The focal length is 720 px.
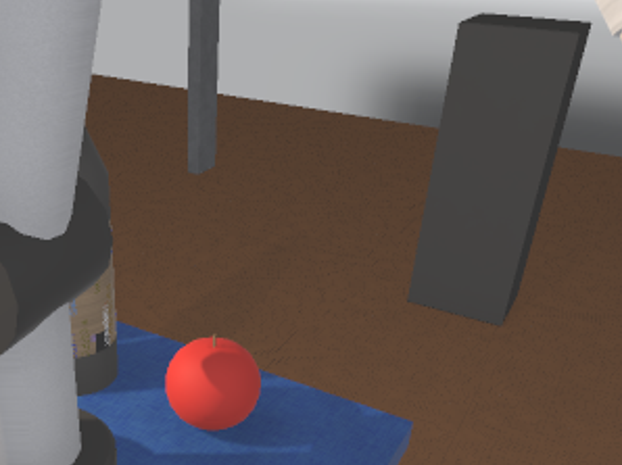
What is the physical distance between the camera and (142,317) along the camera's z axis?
2.387 metres

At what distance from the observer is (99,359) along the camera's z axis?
1.945ft

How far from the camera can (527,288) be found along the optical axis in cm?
285.7

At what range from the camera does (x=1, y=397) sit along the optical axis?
41.6 centimetres

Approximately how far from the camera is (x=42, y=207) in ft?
1.242
